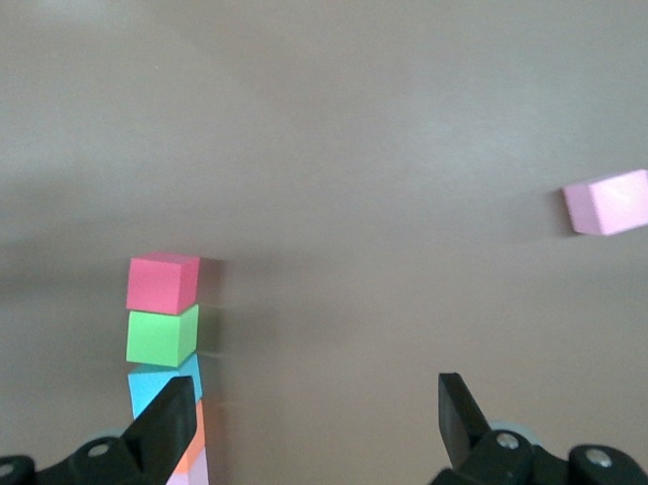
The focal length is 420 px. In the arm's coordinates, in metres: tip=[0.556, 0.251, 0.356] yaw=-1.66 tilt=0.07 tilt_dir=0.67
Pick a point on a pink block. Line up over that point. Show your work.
Pink block: at (607, 206)
Spot straight below the gripper: (348, 259)
Gap right in the image ≈ 0.286 m
Gap up in the image ≈ 0.064 m
Image right, in the arm's axes = (cos(yaw), sin(yaw)) = (cos(-1.66), sin(-1.66)) = (-0.089, -0.996)
Image up, in the arm's axes = (-sin(yaw), cos(yaw)) = (0.996, -0.089)
Move = gap right · image right + gap up · image up = 0.286 · (-0.089, -0.996) + 0.064 · (0.996, -0.089) = (0.038, -0.291) m
Goal = tip + move = (0.556, 0.251) + (0.038, -0.291) = (0.594, -0.040) m
Distance to move = √(0.038² + (-0.291)²) = 0.293 m
Lined up already (within 0.02 m)? 0.293 ≥ 0.02, so no
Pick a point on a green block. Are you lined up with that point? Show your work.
Green block: at (163, 339)
Spot straight below the gripper: (348, 259)
Gap right in the image ≈ -0.211 m
Gap up in the image ≈ -0.083 m
Image right, in the arm's axes = (cos(yaw), sin(yaw)) = (cos(-1.66), sin(-1.66)) = (-0.089, -0.996)
Image up, in the arm's axes = (-sin(yaw), cos(yaw)) = (0.996, -0.089)
Move = gap right · image right + gap up · image up = -0.211 · (-0.089, -0.996) + (-0.083) · (0.996, -0.089) = (-0.064, 0.218) m
Goal = tip + move = (0.556, 0.251) + (-0.064, 0.218) = (0.492, 0.469) m
Distance to move = √((-0.064)² + 0.218²) = 0.227 m
Lined up (within 0.02 m)? 0.227 ≥ 0.02, so no
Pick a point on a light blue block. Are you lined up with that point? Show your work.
Light blue block: at (148, 378)
Spot straight below the gripper: (348, 259)
Gap right in the image ≈ -0.231 m
Gap up in the image ≈ -0.129 m
Image right, in the arm's axes = (cos(yaw), sin(yaw)) = (cos(-1.66), sin(-1.66)) = (-0.089, -0.996)
Image up, in the arm's axes = (-sin(yaw), cos(yaw)) = (0.996, -0.089)
Move = gap right · image right + gap up · image up = -0.231 · (-0.089, -0.996) + (-0.129) · (0.996, -0.089) = (-0.108, 0.242) m
Goal = tip + move = (0.556, 0.251) + (-0.108, 0.242) = (0.448, 0.493) m
Distance to move = √((-0.108)² + 0.242²) = 0.265 m
Lined up (within 0.02 m)? 0.265 ≥ 0.02, so no
